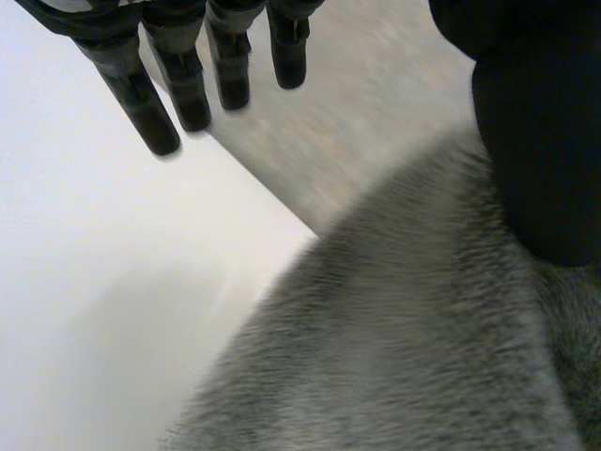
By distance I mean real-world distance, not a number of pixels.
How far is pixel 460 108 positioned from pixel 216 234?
1.134 feet

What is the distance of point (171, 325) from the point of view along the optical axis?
0.401 meters

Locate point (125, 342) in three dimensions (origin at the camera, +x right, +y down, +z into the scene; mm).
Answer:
(-181, 117, 378)

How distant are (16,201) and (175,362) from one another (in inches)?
9.23

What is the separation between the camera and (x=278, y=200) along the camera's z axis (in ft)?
1.669

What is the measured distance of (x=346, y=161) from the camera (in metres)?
0.500

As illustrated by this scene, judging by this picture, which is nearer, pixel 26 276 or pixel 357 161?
pixel 26 276

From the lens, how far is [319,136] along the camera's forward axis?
49.1cm

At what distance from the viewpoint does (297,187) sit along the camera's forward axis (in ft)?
1.695

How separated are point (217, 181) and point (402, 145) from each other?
24.7 centimetres

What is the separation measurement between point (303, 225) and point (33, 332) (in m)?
0.327

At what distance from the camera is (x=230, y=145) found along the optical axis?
0.503 meters

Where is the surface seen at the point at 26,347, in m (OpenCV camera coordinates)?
(-0.256, 0.111, 0.341)

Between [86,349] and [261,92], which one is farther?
[261,92]

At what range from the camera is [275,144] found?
49.8 centimetres

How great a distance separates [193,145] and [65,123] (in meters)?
0.145

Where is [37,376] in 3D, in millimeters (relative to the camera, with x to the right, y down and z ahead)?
(-245, 137, 338)

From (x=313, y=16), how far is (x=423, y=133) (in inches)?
7.89

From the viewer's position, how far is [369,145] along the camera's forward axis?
49.1cm

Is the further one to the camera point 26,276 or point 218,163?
point 218,163

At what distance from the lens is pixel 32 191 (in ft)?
1.269
